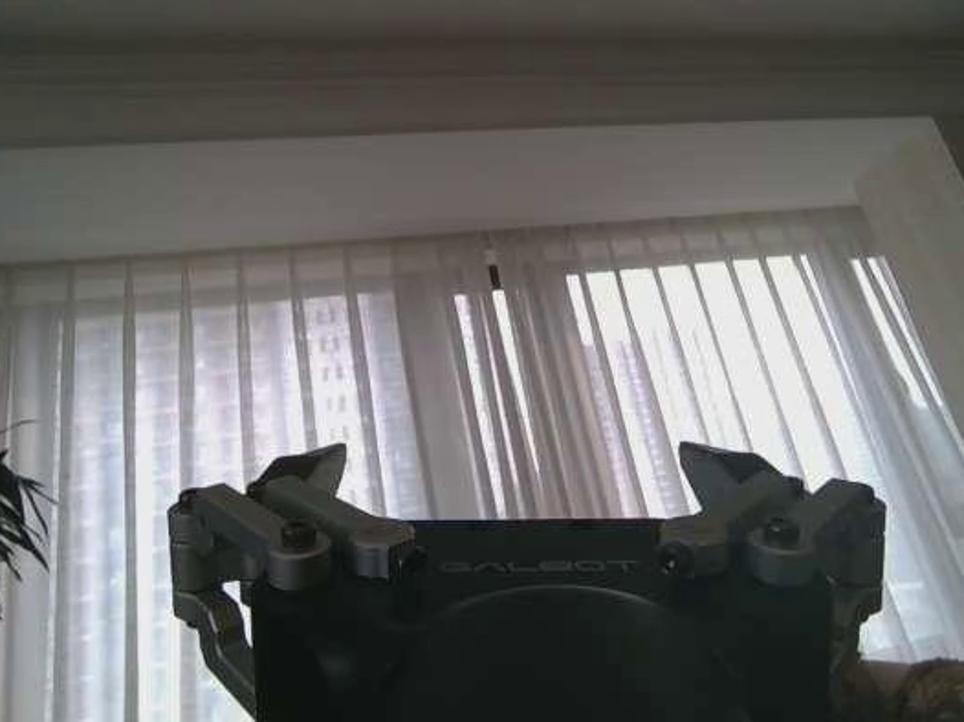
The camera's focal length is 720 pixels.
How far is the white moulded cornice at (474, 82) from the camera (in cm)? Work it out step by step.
True size ~ 25.9 cm
Opposite edges: (474, 41), (474, 129)
Apparent size = 129 - 41 = 88 px
Distance from the camera = focal length * true size / apparent size = 720 * 25.9 / 88 = 211.9 cm
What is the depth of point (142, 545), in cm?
221.6
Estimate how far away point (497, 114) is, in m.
2.020
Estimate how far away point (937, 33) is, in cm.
239.5
